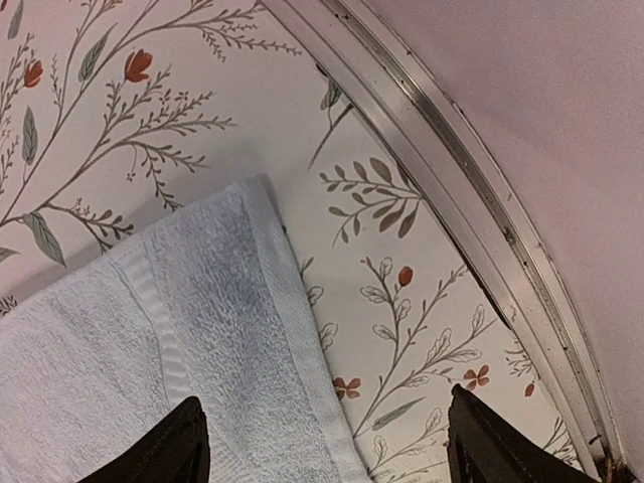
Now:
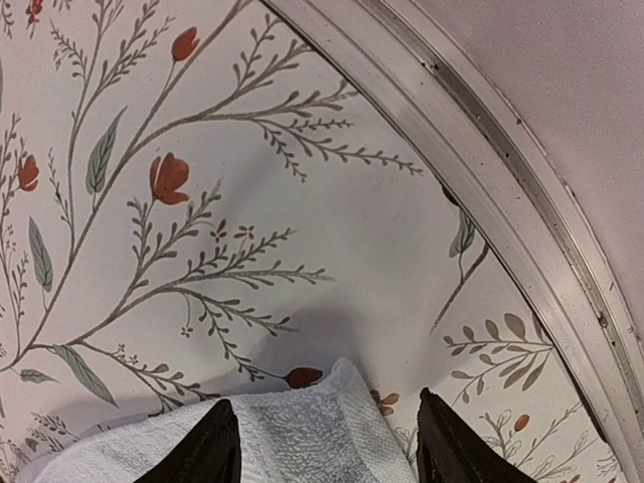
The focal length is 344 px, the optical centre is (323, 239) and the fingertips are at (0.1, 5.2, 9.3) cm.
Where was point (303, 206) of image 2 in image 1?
[222, 77]
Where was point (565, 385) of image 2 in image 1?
[442, 240]
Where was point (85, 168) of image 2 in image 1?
[79, 64]
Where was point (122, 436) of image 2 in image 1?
[68, 284]
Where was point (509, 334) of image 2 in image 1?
[376, 177]
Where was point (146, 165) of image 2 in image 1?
[124, 58]
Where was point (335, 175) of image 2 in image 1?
[244, 57]
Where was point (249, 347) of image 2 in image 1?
[173, 184]
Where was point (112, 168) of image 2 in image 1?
[99, 62]
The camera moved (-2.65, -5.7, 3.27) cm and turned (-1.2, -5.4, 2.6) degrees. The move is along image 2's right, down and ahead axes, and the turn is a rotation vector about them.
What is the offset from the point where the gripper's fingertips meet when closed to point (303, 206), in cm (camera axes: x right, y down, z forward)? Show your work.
Same point in image 1: (222, 77)
Lens distortion: too large to triangulate
Estimated depth: about 9.2 cm
Right of the camera = (x - centre x) * depth / focal length = (303 - 323) * 9.2 / 344 = -0.5 cm
Down from the camera = (y - centre y) * depth / focal length = (206 - 239) * 9.2 / 344 = -0.9 cm
Offset = (right, down, depth) - fingertips = (-0.5, -0.9, 9.2) - (0.1, 5.2, 9.3) = (-0.6, -6.1, -0.1) cm
Between the fingers? no
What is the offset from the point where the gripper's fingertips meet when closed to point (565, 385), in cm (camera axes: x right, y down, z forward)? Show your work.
Same point in image 1: (442, 240)
Lens distortion: too large to triangulate
Estimated depth: about 9.4 cm
Right of the camera: about 8.7 cm
Down from the camera: about 5.3 cm
Offset = (right, down, depth) - fingertips = (8.7, 5.3, 9.4) - (0.1, 5.2, 9.3) = (8.6, 0.1, 0.1) cm
Between the fingers? no
